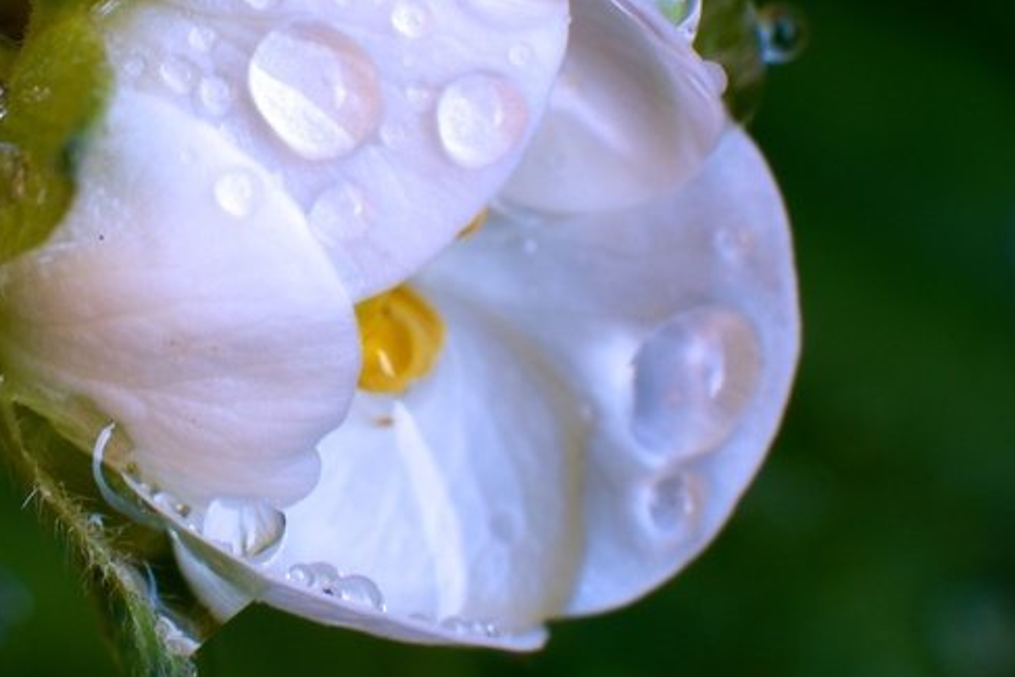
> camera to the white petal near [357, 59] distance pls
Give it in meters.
0.063m
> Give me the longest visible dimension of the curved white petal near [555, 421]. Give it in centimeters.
1.2cm
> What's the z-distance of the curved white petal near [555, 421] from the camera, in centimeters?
6.8cm
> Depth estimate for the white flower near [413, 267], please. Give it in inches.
2.4in
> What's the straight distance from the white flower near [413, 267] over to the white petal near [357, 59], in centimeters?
0.4cm
